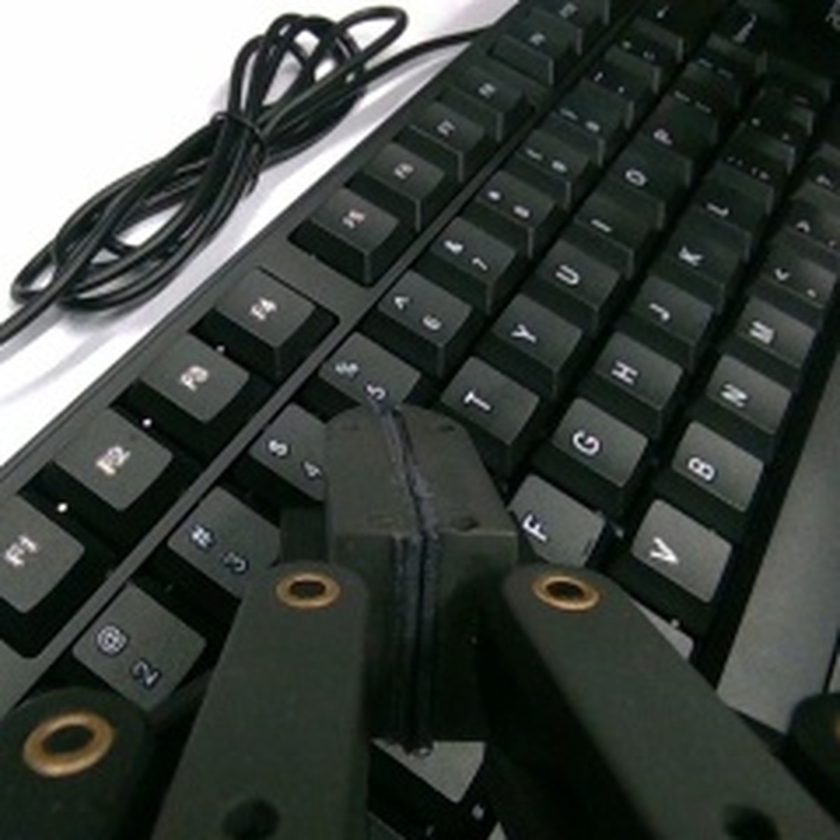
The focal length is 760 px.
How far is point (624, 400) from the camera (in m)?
0.136
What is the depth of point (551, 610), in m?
0.067
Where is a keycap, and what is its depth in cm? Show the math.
Pixel: (267, 323)
Opposite edges: (223, 297), (305, 352)
Size in pixels = sqrt((305 - 223)^2 + (352 - 297)^2) = 99 px
True size ≈ 1.7 cm
Depth = focal length * true size / size in pixels = 760 * 1.7 / 99 = 13.1 cm
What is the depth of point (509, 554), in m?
0.077
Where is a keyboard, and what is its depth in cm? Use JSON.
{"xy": [628, 253], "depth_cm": 15.6}
